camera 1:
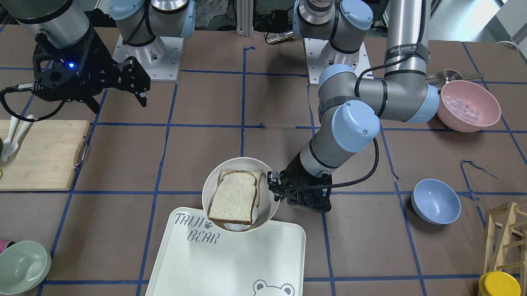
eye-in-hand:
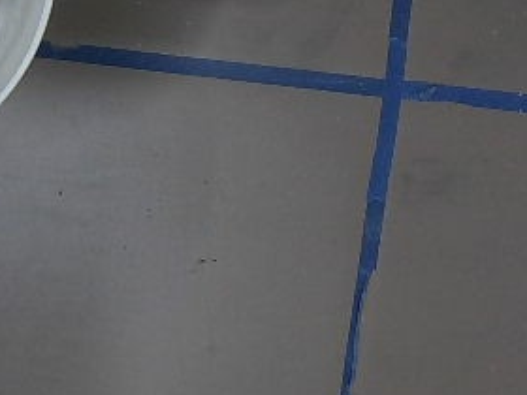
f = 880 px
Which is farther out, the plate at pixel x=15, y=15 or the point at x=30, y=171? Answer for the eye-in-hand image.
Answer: point at x=30, y=171
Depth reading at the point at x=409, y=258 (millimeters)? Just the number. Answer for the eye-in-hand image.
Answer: 486
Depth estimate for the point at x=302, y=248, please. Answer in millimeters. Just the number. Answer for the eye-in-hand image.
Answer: 491
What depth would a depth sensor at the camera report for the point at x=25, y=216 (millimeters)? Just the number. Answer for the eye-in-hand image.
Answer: 502
